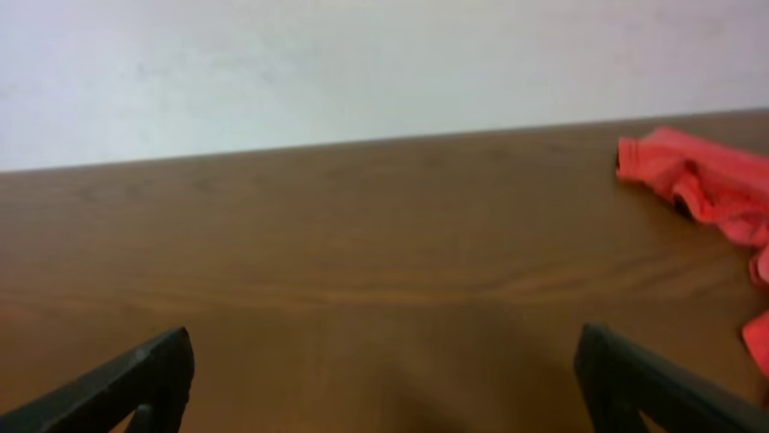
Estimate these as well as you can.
the red cloth at pixel [705, 176] distance along gripper axis (centimetres): 28.3
lateral correction for the red cloth at pixel [705, 176]: right
